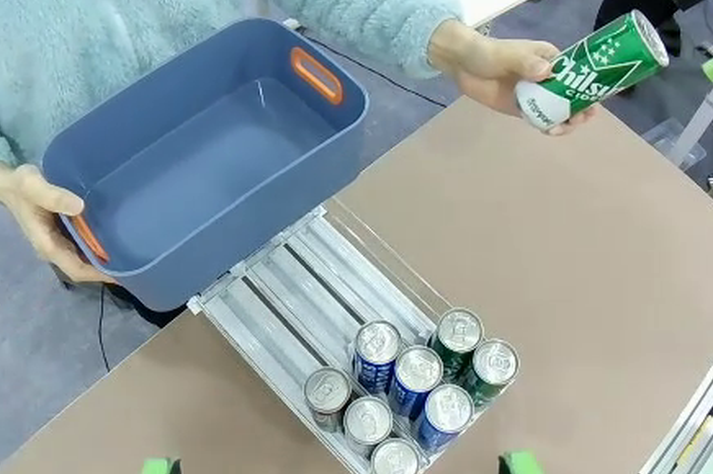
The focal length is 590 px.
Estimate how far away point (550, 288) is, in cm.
81.0
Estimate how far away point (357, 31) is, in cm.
61.8
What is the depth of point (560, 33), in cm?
231.1
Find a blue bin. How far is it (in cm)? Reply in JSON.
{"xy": [236, 138], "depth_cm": 63.0}
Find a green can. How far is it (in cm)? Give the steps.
Pixel: (491, 375)
Edge pixels: (473, 356), (506, 388)
Size in the image = sqrt((506 - 473)^2 + (388 - 356)^2) = 46 px
True size: about 5.0 cm
Depth = focal length * true size / size in the image = 590 * 5.0 / 46 = 64.1 cm
